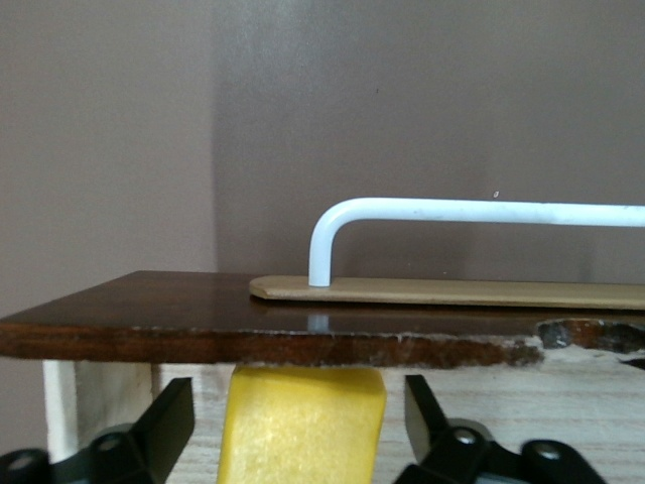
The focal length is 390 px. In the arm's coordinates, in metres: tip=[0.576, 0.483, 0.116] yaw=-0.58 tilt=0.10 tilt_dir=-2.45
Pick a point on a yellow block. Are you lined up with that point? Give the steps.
Yellow block: pixel (303, 424)
Spot straight below the gripper: (299, 385)
Gap right in the image ~ 0.006 m
Gap up in the image ~ 0.017 m (as if seen from straight overhead; perspective puts the point's pixel below the landing spot)
Image right, in the arm's axes = (cos(yaw), sin(yaw)) = (cos(-0.58), sin(-0.58)) = (0.836, -0.548)
Image up, in the arm's axes = (-sin(yaw), cos(yaw)) = (0.548, 0.836)
Move = gap right * image right + gap up * image up = 0.006 * (0.836, -0.548) + 0.017 * (0.548, 0.836) = (0.014, 0.011) m
Goal = tip + move = (0.576, 0.483) + (0.014, 0.011) = (0.590, 0.494) m
Length of the move = sqrt(0.014**2 + 0.011**2) = 0.018 m
Lined up (within 0.02 m)? 0.018 < 0.02, so yes
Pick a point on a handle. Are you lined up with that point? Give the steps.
Handle: pixel (475, 211)
Spot straight below the gripper: (299, 385)
Gap right in the image ~ 0.061 m
Gap up in the image ~ 0.076 m
Image right, in the arm's axes = (cos(yaw), sin(yaw)) = (cos(-0.58), sin(-0.58)) = (0.836, -0.548)
Image up, in the arm's axes = (-sin(yaw), cos(yaw)) = (0.548, 0.836)
Move = gap right * image right + gap up * image up = 0.061 * (0.836, -0.548) + 0.076 * (0.548, 0.836) = (0.093, 0.030) m
Goal = tip + move = (0.576, 0.483) + (0.093, 0.030) = (0.669, 0.513) m
Length of the move = sqrt(0.093**2 + 0.030**2) = 0.098 m
Lined up (within 0.02 m)? 0.098 >= 0.02, so no
